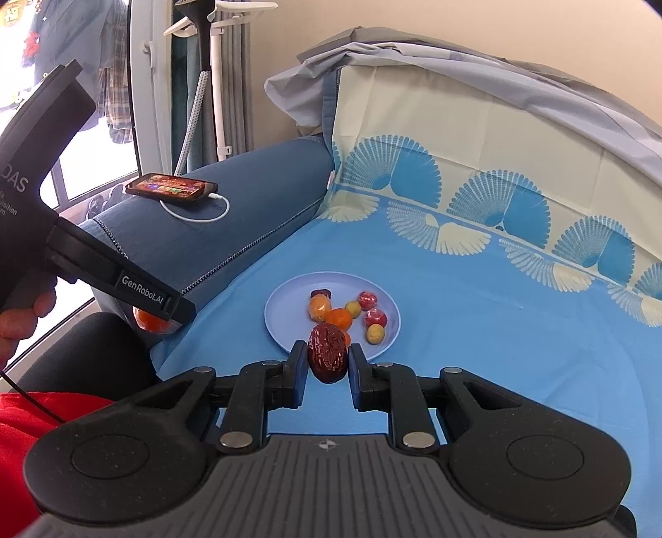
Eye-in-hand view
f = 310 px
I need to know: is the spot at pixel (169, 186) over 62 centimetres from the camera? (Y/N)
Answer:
N
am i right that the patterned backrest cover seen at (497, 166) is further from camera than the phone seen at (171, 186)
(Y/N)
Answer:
Y
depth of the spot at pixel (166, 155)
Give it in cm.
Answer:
103.5 centimetres
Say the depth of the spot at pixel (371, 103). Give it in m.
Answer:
0.709 metres
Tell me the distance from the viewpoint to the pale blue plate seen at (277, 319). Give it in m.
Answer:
0.453 metres
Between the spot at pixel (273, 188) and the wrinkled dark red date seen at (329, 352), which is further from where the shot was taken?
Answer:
the spot at pixel (273, 188)
